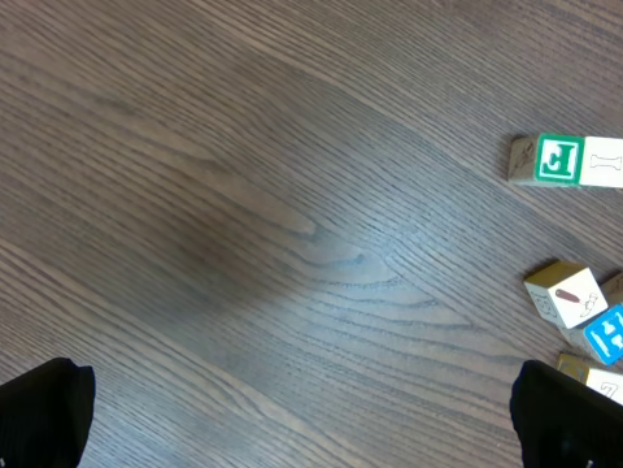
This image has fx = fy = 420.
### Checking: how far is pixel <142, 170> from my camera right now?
Somewhere near 28.5 centimeters.

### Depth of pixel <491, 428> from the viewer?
About 31.5 centimeters from the camera.

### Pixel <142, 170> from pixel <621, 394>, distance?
That's roughly 35.3 centimeters.

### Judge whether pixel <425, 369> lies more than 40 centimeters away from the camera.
no

